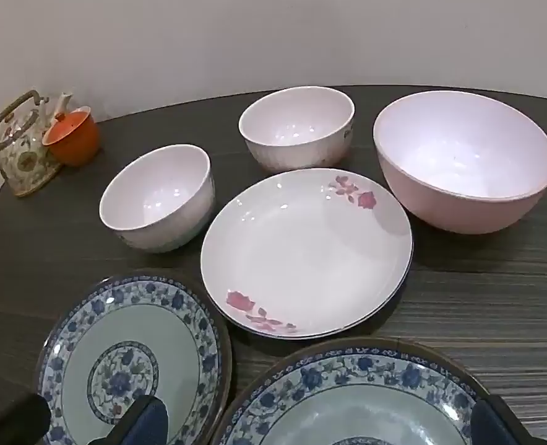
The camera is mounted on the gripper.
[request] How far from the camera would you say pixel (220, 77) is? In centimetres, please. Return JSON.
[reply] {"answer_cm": 53.4}
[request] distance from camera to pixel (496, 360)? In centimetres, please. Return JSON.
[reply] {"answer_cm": 22.0}
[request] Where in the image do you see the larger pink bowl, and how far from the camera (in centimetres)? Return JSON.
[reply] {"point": [463, 160], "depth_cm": 32.1}
